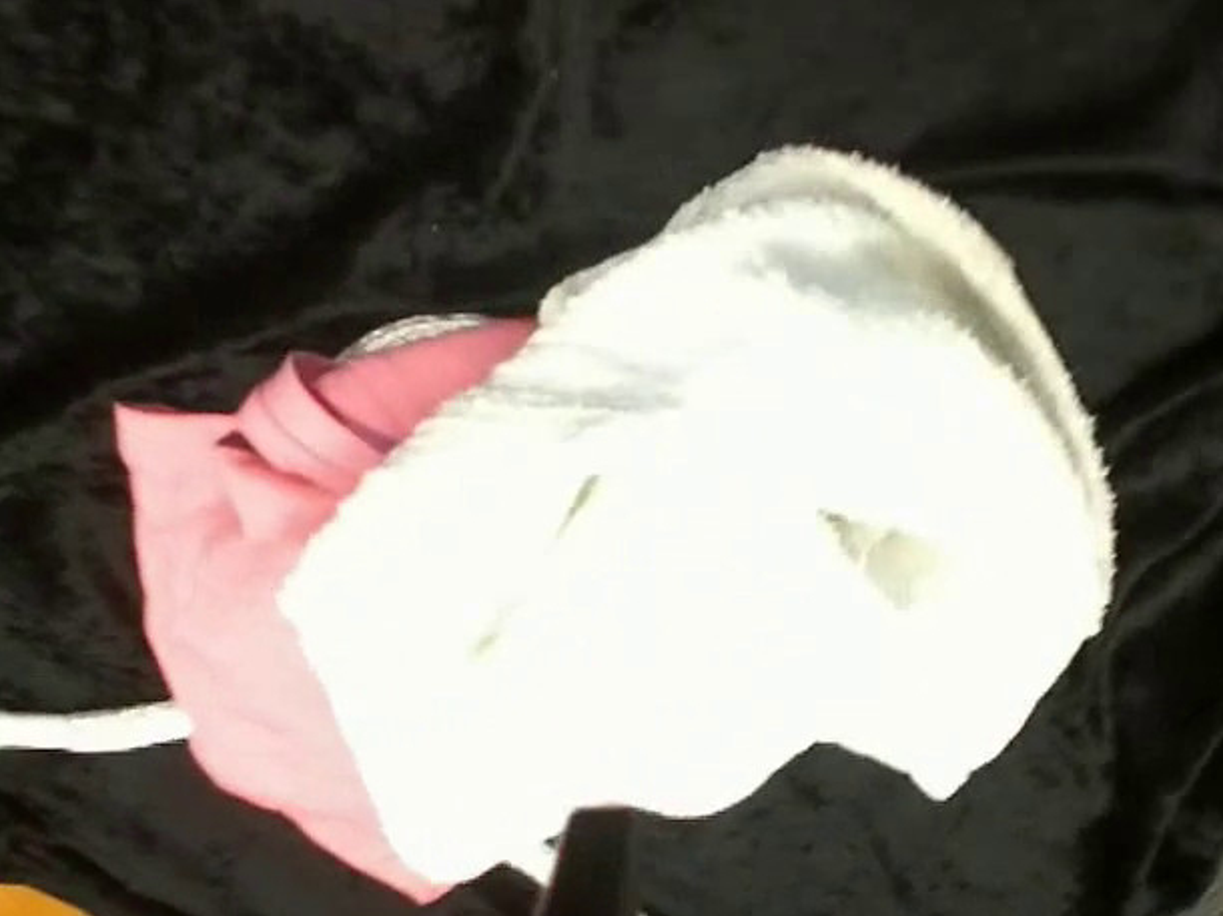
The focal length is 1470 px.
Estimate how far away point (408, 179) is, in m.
0.38
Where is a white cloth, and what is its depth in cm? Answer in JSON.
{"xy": [728, 544], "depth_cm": 34.4}
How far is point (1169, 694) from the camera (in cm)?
45.6
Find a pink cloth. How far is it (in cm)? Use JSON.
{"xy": [239, 498], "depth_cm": 39.9}
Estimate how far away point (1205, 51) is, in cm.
35.3
